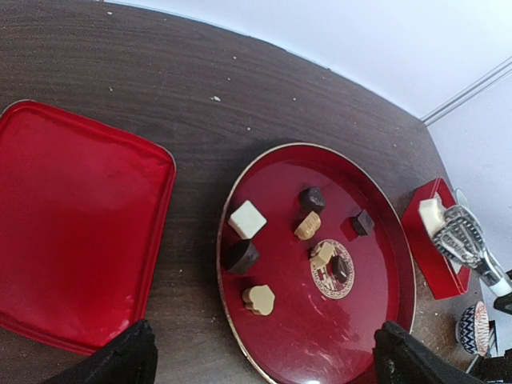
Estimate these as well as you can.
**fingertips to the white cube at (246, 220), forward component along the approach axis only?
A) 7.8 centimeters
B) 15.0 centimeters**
B

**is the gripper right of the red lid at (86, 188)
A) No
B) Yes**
B

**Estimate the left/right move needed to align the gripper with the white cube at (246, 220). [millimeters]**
Left: 18 millimeters

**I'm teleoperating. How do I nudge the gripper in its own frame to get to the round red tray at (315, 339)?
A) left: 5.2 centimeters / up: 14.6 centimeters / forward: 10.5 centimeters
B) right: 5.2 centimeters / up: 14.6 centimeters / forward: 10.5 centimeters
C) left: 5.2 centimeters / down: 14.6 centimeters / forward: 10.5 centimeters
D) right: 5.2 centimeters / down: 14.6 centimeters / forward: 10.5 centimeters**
D

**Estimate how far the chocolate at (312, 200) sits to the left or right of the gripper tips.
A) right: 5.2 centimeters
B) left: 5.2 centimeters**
A

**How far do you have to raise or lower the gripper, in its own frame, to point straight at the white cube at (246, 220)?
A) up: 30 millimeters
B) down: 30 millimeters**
B

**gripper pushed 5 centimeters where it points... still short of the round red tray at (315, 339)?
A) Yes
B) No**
A

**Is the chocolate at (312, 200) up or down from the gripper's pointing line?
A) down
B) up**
A

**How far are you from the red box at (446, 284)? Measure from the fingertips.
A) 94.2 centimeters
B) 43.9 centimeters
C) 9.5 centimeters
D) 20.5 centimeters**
B

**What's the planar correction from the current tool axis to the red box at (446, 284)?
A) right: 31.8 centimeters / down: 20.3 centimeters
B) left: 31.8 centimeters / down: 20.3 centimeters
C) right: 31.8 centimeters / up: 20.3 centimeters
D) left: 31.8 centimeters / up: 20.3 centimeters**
A

